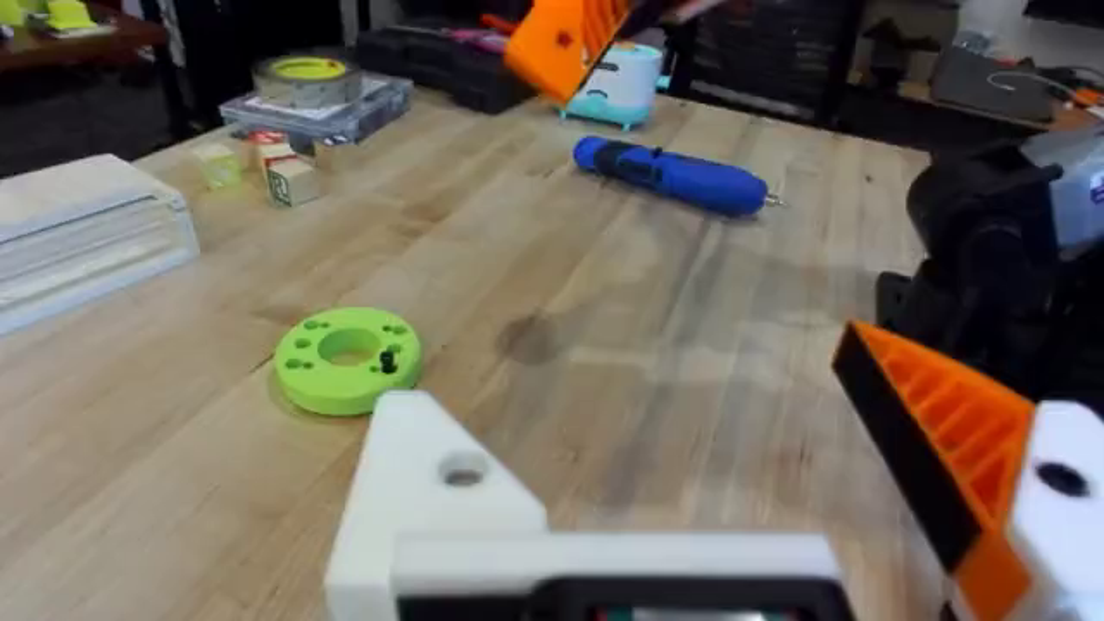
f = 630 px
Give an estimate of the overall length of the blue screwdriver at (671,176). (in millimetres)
206 mm.

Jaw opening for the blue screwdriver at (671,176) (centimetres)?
Approximately 4.3 cm.

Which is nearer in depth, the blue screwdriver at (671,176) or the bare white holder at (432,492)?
The bare white holder is in front.

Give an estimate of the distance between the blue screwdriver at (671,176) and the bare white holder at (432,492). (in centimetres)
55.8 cm

